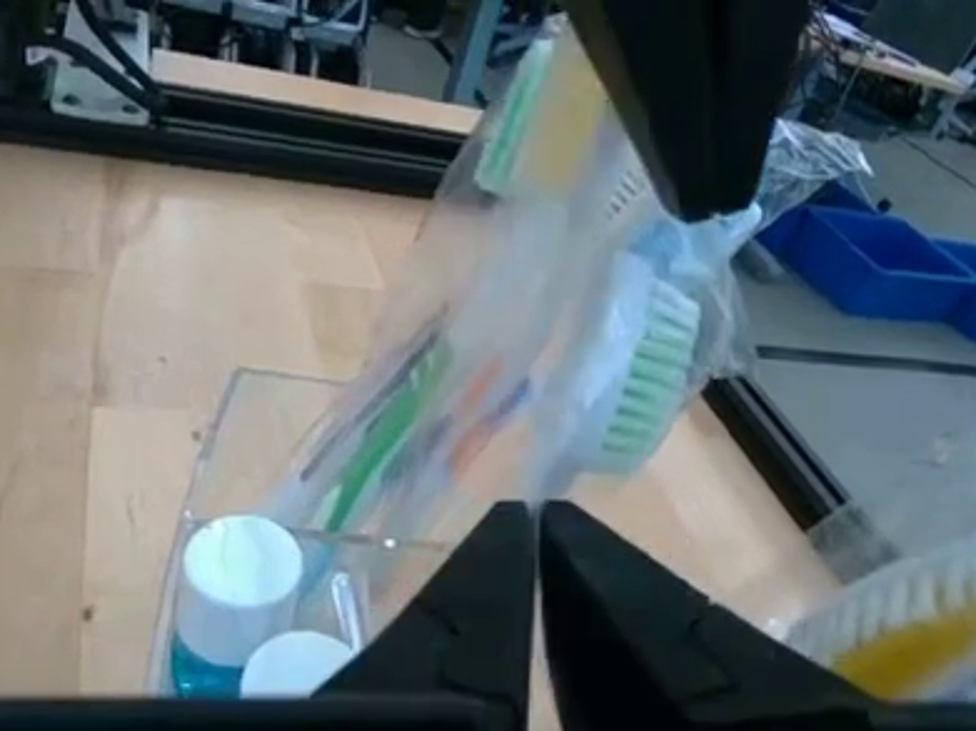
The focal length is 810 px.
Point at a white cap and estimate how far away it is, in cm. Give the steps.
Location: (240, 552)
Opposite edges: (226, 664), (249, 518)
Span in pixels = √((249 - 226)² + (664 - 518)²) = 148 px
Actual span ≈ 2.7 cm
Depth = focal length · actual span / span in pixels = 810 · 2.7 / 148 = 14.8 cm
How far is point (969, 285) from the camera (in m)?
2.867
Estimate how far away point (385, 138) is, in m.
0.540
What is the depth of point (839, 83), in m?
2.739
